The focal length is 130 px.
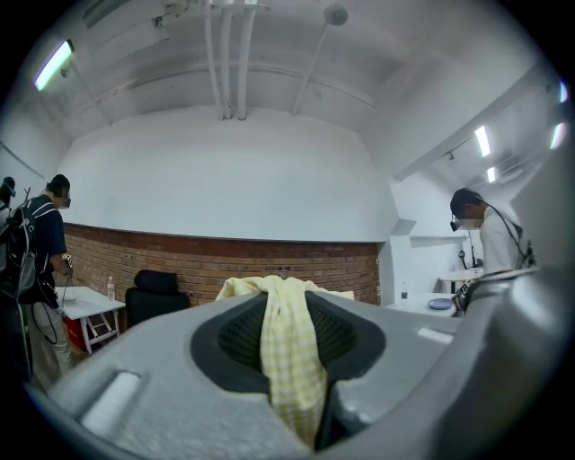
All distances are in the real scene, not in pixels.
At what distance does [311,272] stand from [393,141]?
5.853ft

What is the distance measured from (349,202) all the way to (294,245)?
0.723m

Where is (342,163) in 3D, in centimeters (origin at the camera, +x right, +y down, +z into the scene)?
(63.6, -75.6, 142.3)

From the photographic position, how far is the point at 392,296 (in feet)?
3.682

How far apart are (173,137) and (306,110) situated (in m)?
1.642

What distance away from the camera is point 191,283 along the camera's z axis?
3.047 ft

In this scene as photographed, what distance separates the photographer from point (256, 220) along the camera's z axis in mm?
1050

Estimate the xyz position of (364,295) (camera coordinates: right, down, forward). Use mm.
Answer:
(800, 695, 1228)

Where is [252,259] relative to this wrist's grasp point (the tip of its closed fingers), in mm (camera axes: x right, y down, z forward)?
(-306, 199, 981)

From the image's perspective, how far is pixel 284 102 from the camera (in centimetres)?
134.3

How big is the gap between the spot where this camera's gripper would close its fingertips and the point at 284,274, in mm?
1070

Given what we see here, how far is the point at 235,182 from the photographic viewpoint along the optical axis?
1080mm

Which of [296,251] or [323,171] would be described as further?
[323,171]

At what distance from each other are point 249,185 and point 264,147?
0.472 meters

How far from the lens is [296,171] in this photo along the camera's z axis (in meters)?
1.241

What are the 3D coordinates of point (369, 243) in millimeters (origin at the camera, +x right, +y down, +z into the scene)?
(925, 170, 1394)

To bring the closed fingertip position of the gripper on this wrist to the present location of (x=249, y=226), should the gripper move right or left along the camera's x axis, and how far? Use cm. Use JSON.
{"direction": "left", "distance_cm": 30.7}

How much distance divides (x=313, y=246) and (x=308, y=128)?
145.0cm

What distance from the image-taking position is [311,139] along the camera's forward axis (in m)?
1.407

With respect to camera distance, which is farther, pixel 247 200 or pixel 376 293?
pixel 376 293

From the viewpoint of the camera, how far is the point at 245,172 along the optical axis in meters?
1.121

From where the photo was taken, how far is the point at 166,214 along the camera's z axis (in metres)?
0.885

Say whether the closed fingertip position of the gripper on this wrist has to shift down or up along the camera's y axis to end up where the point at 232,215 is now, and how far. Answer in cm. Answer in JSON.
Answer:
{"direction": "up", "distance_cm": 16.2}

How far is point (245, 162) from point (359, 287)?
1672 mm

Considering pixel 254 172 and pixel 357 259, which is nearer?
pixel 254 172
